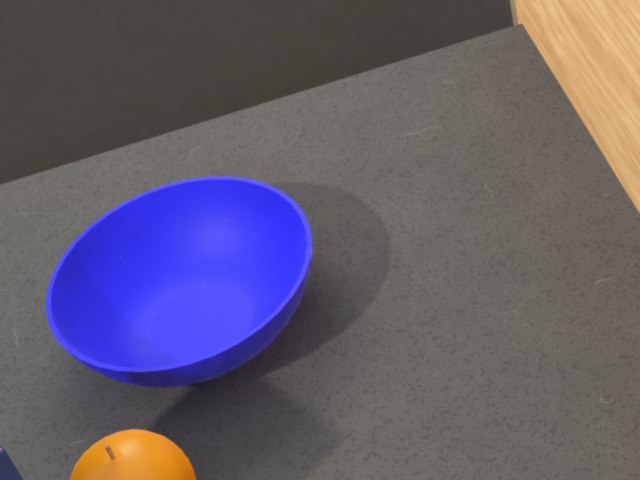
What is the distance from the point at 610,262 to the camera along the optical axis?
76.8 centimetres

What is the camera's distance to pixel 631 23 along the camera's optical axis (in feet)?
2.248

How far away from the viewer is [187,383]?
736mm

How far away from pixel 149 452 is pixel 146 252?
0.205 m

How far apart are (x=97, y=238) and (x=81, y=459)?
0.192 m

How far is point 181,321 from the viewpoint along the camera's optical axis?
2.659 feet

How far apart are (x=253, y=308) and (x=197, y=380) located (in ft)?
0.279

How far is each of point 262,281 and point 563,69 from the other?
256 millimetres

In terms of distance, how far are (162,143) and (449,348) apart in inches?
12.61

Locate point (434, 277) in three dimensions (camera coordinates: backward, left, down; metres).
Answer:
(-0.793, -0.070, 0.023)

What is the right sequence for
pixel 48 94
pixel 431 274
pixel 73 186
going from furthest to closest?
1. pixel 48 94
2. pixel 73 186
3. pixel 431 274

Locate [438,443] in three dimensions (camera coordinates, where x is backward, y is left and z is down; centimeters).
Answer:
(-69.9, -6.4, 11.0)

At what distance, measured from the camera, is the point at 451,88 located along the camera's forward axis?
36.68 inches

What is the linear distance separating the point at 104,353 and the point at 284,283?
4.64 inches

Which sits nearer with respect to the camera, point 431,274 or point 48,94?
point 431,274

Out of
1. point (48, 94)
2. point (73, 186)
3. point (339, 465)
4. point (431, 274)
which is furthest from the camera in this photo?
point (48, 94)

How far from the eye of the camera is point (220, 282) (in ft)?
2.719

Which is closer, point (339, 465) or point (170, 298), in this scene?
point (339, 465)

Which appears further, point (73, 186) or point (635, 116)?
point (73, 186)

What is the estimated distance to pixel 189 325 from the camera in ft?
2.645

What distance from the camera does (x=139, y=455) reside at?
660mm

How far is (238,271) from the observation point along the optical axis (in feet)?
2.723

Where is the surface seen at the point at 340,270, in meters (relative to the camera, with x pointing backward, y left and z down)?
(-0.817, -0.013, 0.019)
